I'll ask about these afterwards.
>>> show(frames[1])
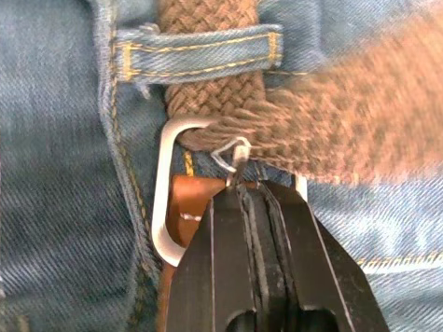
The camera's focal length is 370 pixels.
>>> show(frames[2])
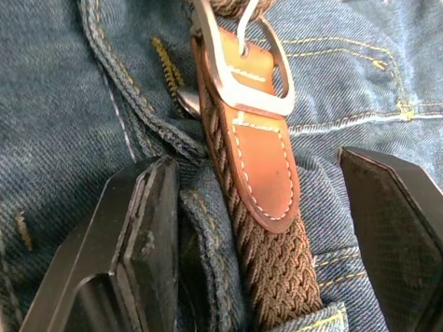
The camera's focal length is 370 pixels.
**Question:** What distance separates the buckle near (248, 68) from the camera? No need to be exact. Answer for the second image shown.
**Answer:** around 10cm

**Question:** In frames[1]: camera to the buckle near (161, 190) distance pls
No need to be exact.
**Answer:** around 9cm

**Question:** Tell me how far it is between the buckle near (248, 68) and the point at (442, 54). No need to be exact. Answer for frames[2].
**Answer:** around 21cm

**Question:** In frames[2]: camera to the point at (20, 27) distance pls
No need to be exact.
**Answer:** around 9cm

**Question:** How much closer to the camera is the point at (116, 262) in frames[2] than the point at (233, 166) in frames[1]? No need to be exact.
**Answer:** 4cm

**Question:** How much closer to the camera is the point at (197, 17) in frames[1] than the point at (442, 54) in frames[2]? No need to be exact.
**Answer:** 15cm

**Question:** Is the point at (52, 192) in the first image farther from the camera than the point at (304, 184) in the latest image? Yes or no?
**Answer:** no

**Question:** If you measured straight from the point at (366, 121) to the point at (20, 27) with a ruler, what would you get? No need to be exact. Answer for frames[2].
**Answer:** around 14cm

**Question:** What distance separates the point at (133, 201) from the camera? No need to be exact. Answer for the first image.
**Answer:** around 10cm

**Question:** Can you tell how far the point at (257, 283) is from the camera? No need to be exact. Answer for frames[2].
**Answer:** around 9cm

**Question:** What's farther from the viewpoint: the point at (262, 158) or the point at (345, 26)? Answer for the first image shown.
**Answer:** the point at (345, 26)

